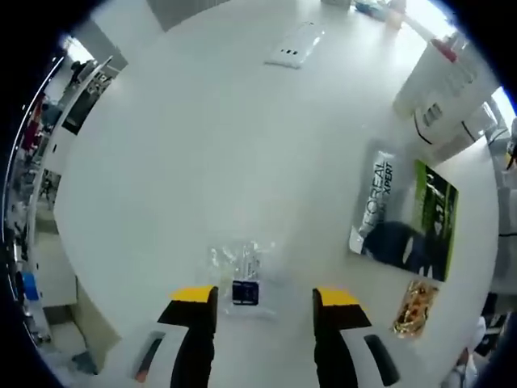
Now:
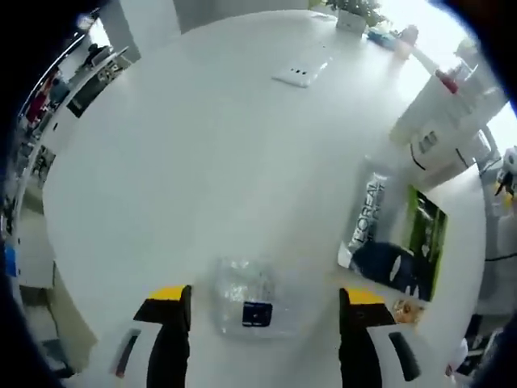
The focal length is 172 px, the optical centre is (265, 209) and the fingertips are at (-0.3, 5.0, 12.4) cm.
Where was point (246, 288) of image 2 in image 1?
[234, 266]
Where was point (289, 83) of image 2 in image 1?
[282, 65]
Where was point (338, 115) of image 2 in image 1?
[334, 90]
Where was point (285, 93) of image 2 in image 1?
[279, 76]
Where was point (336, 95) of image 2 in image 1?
[331, 72]
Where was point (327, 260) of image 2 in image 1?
[339, 246]
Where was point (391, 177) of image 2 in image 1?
[397, 154]
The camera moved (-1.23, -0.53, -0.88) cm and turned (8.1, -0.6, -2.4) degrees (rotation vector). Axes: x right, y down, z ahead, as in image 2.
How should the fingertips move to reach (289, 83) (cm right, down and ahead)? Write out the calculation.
In image 1: (282, 65)
Lens distortion: too large to triangulate
Depth ≈ 19.1 cm
Right of the camera ≈ 3.3 cm
Down from the camera ≈ -17.6 cm
Offset = (right, down, depth) - fingertips = (3.3, -17.6, 19.1) - (-0.3, 5.0, 12.4) = (3.6, -22.6, 6.7) cm
Between the fingers? no
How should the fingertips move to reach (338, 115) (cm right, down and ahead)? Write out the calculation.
In image 1: (334, 90)
Lens distortion: too large to triangulate
Depth ≈ 16.8 cm
Right of the camera ≈ 8.7 cm
Down from the camera ≈ -11.2 cm
Offset = (right, down, depth) - fingertips = (8.7, -11.2, 16.8) - (-0.3, 5.0, 12.4) = (9.0, -16.2, 4.4) cm
Between the fingers? no
